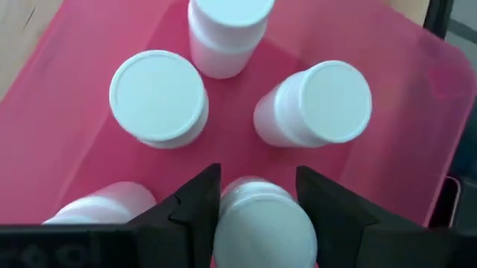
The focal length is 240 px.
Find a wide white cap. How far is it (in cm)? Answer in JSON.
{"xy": [158, 96], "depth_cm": 9.5}
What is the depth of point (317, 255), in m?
0.084
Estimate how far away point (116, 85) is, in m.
0.093
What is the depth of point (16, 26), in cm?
15.3
